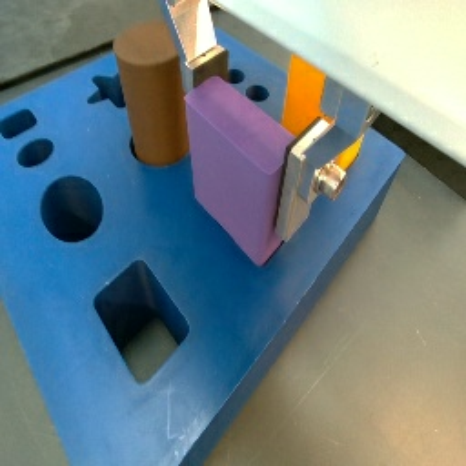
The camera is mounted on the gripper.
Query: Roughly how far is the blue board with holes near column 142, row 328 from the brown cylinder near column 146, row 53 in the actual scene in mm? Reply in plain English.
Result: Around 120 mm, point to point.
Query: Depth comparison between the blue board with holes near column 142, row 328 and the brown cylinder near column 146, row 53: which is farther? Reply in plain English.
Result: The blue board with holes is the farther one.
